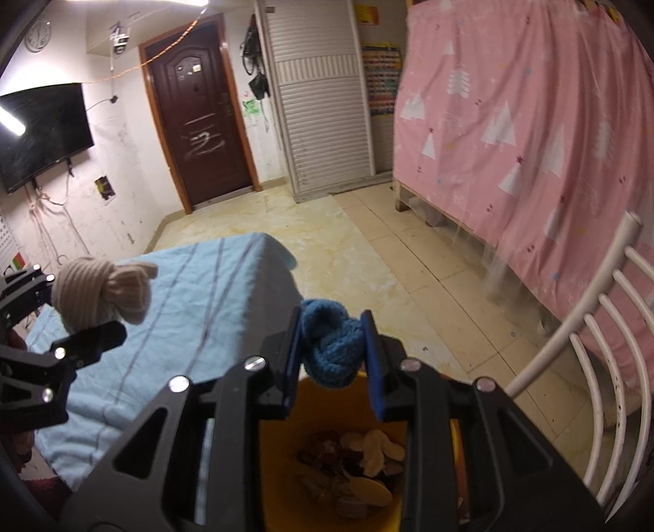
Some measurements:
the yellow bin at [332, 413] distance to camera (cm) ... 32.2
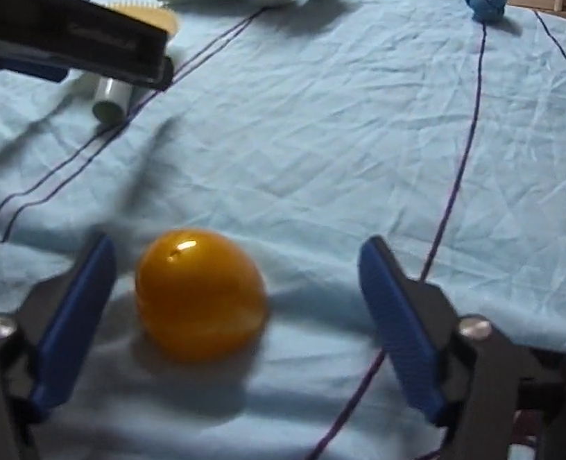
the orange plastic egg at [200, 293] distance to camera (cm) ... 11.1
